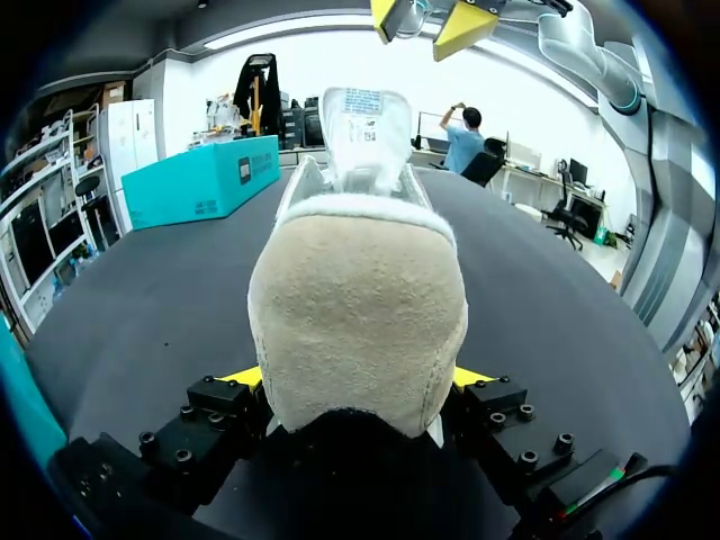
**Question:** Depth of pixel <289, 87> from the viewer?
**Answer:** 83.4in

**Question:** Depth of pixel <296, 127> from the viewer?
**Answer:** 87.7in

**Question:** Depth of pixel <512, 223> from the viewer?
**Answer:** 15.4in

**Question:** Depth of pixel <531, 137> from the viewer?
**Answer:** 97.6in

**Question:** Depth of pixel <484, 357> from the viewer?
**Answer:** 5.7in

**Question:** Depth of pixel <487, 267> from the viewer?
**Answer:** 9.8in

